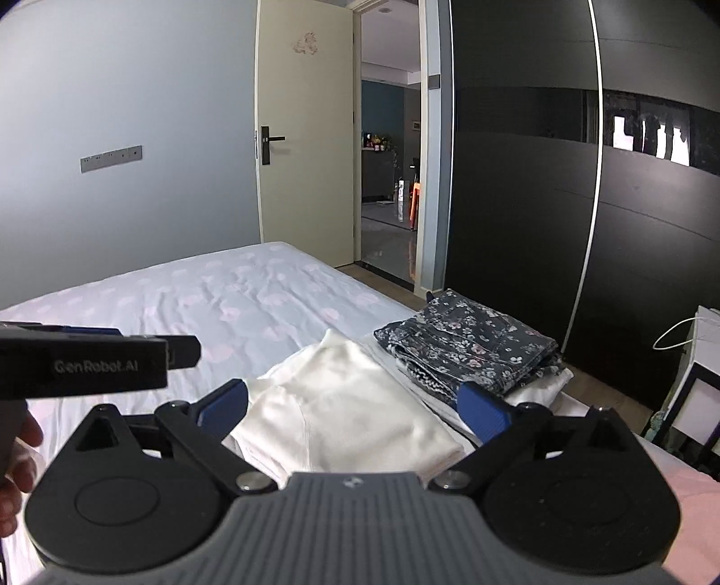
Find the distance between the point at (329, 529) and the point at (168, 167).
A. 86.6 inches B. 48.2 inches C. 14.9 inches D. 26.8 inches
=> A.
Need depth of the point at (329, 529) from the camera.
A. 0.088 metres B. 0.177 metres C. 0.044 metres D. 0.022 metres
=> C.
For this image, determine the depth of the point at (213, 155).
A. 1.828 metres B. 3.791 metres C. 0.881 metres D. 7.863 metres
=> A.
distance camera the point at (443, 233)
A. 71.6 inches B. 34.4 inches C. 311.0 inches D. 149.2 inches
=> A.
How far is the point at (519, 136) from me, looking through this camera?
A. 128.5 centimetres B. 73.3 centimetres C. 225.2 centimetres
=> A.
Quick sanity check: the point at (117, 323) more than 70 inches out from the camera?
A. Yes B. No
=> B.
